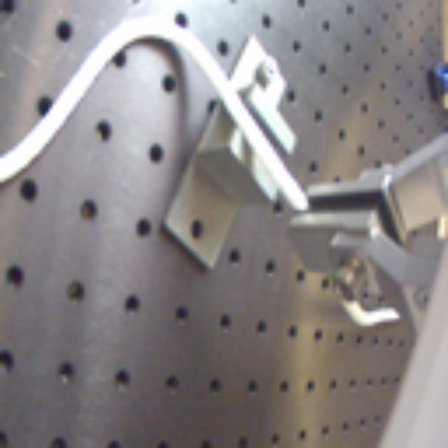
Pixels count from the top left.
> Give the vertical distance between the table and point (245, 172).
Its height is 2.7 cm.
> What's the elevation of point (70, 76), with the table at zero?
Its height is 0.0 cm.
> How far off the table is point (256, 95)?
It's 2.8 cm up.
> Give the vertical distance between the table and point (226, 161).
Its height is 2.1 cm.
